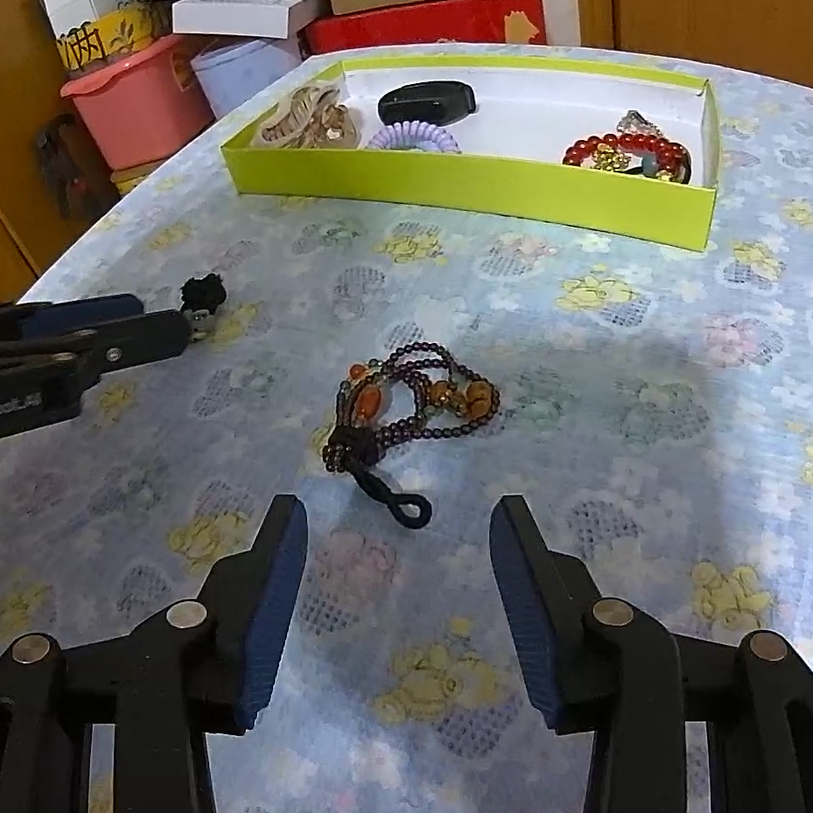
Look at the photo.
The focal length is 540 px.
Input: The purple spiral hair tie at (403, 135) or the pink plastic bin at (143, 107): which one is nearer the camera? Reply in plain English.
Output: Of the purple spiral hair tie at (403, 135) and the pink plastic bin at (143, 107), the camera is closer to the purple spiral hair tie.
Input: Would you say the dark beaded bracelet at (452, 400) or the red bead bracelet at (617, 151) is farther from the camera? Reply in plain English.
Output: Comparing the red bead bracelet at (617, 151) and the dark beaded bracelet at (452, 400), the more distant object is the red bead bracelet.
